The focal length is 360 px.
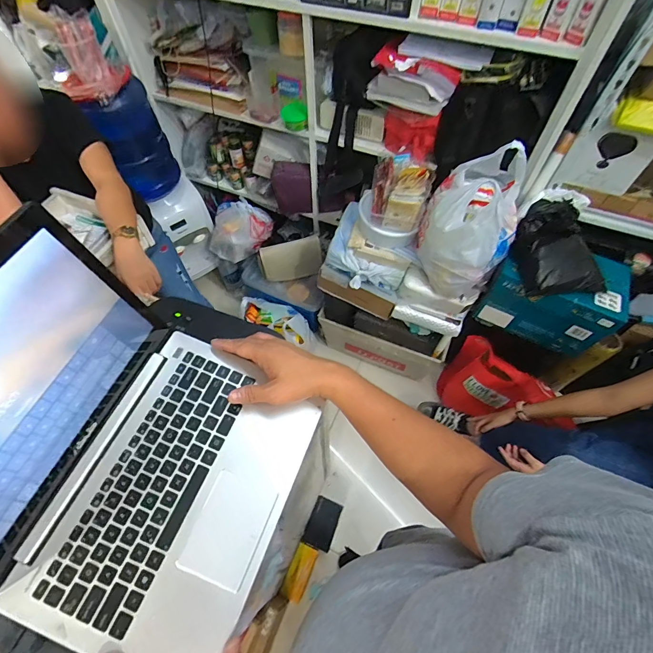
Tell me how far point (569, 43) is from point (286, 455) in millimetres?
1047

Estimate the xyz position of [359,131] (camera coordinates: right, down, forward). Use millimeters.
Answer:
(104, -617, 1149)

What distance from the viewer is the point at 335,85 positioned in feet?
3.57

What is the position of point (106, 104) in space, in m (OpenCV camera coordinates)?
(-0.625, -0.632, 1.030)

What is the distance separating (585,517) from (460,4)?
1041 mm

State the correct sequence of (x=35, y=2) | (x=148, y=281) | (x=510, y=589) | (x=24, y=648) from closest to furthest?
(x=510, y=589)
(x=24, y=648)
(x=148, y=281)
(x=35, y=2)

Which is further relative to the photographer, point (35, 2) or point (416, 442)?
point (35, 2)

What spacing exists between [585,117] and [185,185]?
1321mm

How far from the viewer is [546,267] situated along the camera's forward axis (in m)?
1.02

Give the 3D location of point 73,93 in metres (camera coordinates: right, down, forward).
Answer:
(-0.759, -0.700, 1.085)

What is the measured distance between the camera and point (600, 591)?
0.657ft

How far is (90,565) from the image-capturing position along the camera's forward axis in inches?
15.09

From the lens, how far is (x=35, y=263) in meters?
0.35

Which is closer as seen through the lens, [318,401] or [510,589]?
[510,589]

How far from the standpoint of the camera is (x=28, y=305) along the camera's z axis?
35.0 cm

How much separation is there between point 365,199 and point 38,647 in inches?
42.46

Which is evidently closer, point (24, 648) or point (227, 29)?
point (24, 648)

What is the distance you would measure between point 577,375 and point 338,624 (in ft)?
4.67

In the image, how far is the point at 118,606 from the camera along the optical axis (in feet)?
1.22

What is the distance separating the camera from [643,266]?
3.743 ft

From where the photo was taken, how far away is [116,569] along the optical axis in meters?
0.38

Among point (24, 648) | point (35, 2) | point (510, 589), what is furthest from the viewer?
point (35, 2)

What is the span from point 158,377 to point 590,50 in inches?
43.00
